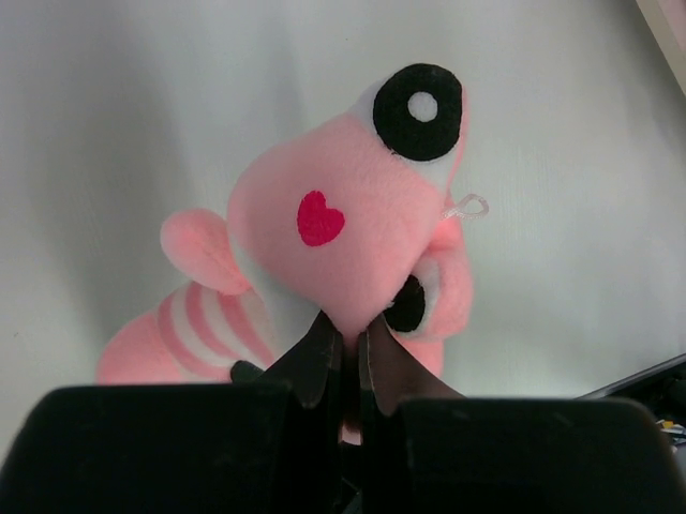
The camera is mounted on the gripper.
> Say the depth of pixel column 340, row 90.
Around 35.0 cm.
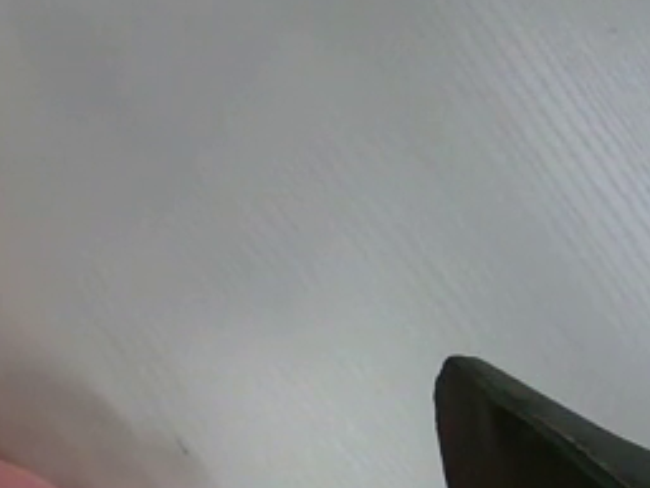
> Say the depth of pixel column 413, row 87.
Around 37.2 cm.
